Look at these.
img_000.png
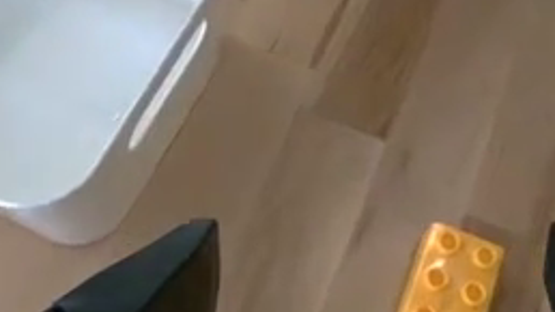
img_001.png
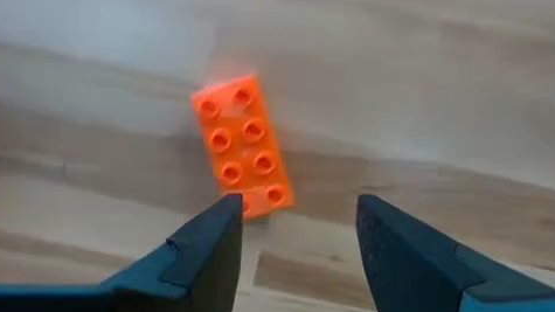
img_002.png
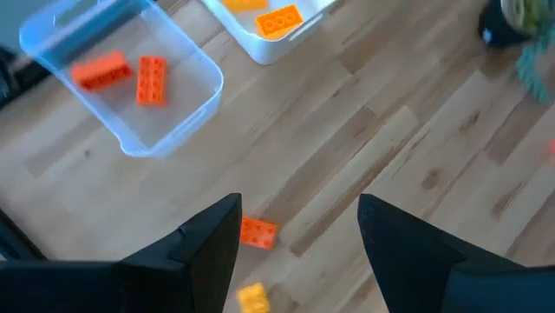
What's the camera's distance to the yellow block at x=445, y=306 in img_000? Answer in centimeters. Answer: 27.0cm.
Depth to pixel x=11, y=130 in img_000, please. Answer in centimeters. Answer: 31.3cm.
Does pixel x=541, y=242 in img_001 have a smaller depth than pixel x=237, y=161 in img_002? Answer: Yes.
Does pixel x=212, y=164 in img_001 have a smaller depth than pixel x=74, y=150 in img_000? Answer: Yes.
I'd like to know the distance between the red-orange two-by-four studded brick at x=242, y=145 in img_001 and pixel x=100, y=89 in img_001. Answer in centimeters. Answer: 7.7cm.
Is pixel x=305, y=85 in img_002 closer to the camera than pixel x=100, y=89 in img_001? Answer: No.
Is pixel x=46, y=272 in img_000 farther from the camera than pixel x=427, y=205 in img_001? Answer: Yes.
